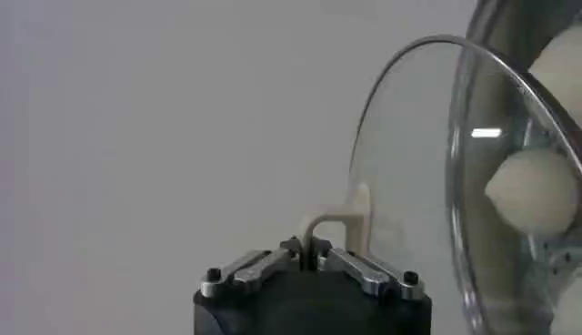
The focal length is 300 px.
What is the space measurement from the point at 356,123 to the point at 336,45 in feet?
0.477

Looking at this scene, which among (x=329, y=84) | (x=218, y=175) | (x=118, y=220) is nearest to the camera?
(x=329, y=84)

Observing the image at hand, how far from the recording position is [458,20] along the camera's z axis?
49.6 centimetres

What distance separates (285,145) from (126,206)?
14.61 inches

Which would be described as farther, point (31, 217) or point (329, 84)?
point (31, 217)

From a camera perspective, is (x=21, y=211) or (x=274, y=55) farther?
(x=21, y=211)

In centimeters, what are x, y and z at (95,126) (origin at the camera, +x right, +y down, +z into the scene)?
(-41.1, -8.9, 63.4)

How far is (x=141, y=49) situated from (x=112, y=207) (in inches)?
13.26

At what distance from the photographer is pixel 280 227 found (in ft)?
1.910

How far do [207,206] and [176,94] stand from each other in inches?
9.20

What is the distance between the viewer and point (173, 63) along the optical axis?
59.8cm

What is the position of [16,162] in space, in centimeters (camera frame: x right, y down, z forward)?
(-61.3, -1.2, 67.0)

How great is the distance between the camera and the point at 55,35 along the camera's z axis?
63.0 cm

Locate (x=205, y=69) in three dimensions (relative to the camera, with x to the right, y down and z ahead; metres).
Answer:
(-0.163, -0.193, 0.588)

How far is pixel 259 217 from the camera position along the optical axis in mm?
589

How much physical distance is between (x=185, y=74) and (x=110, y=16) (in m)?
0.201

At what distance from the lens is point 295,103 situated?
1.838 ft

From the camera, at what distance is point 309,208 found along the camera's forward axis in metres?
0.567

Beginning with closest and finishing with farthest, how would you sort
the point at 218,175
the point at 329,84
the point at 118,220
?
the point at 329,84 < the point at 218,175 < the point at 118,220

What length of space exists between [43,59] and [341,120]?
646mm

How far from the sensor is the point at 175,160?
613 mm

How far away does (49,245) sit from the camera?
68.5cm

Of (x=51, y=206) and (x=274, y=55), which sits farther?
(x=51, y=206)
